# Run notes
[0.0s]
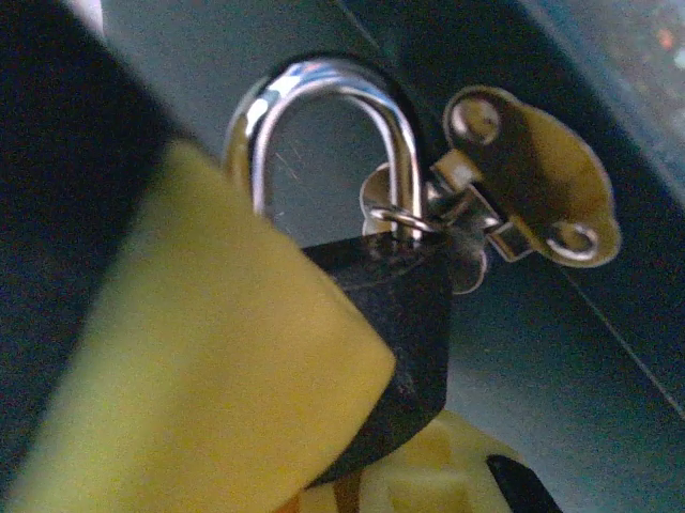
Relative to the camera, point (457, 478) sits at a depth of 5.8 cm.
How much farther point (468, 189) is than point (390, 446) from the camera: 2.4 cm.
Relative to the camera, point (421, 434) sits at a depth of 7.0 cm.
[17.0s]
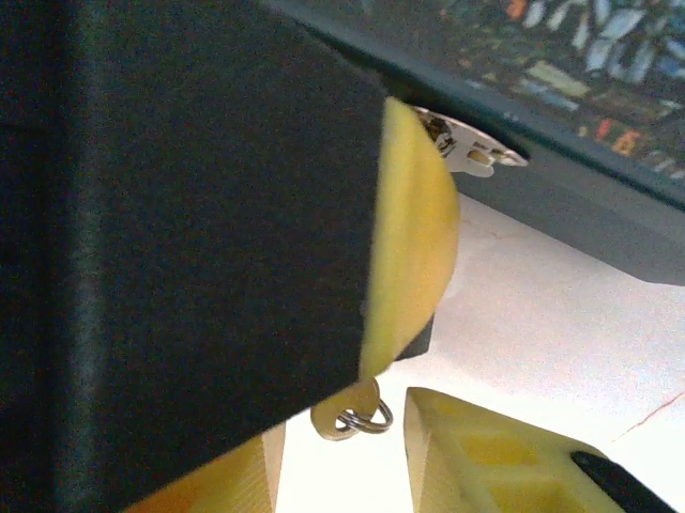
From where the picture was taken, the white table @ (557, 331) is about 14.7 cm away.
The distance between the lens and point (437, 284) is 6.6 cm.
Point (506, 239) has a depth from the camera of 14.3 cm.
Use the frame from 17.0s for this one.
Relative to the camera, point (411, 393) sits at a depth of 8.6 cm.
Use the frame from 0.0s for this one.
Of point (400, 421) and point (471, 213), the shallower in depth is point (400, 421).
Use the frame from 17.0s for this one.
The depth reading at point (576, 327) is 14.6 cm.
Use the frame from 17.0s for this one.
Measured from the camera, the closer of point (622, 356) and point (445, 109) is point (445, 109).
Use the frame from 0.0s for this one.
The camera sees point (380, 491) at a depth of 5.6 cm.
